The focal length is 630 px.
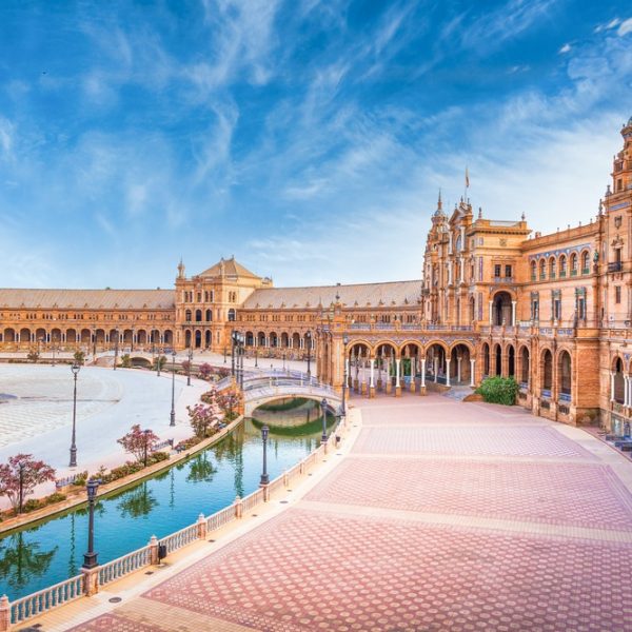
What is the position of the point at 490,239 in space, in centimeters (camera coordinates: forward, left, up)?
(6531, -1795, 786)

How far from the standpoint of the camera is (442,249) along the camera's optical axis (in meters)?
73.5

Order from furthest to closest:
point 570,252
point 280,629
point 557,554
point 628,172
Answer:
point 570,252 → point 628,172 → point 557,554 → point 280,629

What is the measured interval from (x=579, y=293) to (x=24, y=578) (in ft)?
158

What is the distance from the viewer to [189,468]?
37719mm

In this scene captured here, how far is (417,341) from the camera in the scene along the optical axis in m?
63.3

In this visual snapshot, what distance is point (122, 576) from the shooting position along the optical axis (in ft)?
61.7

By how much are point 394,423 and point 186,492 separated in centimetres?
1756

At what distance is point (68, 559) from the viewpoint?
2380 cm

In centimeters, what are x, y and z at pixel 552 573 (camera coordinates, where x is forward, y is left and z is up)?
(1895, -707, -769)

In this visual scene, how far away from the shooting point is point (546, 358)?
5503 centimetres

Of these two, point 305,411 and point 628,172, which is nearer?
point 628,172

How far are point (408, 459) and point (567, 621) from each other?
18008 millimetres

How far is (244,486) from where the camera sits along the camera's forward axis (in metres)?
33.9

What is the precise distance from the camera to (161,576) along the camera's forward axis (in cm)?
1877

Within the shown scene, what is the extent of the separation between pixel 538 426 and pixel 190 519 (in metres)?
26.8

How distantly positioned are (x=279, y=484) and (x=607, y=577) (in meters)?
13.8

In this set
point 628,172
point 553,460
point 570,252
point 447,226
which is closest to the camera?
point 553,460

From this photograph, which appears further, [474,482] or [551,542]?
[474,482]

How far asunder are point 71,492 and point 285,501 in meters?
10.5

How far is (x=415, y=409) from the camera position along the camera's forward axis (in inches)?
2069

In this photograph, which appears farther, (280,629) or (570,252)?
(570,252)

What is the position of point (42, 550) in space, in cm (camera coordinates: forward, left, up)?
(2458, 1059, -908)
